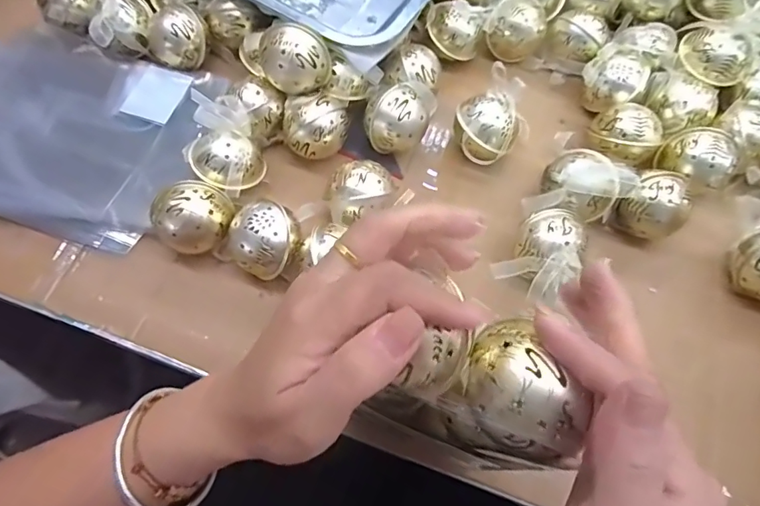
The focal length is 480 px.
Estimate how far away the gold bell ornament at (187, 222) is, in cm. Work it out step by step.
Endpoints: (149, 212), (235, 212)
Actual size ≈ 6.5 cm
Apparent size = 235 - 149 = 86 px
Depth = focal length * actual size / apparent size = 480 * 6.5 / 86 = 36.3 cm
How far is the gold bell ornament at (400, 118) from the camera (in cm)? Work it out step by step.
Endpoints: (399, 82), (399, 154)
Actual size ≈ 6.2 cm
Apparent size = 154 - 82 = 72 px
Depth = focal length * actual size / apparent size = 480 * 6.2 / 72 = 41.3 cm
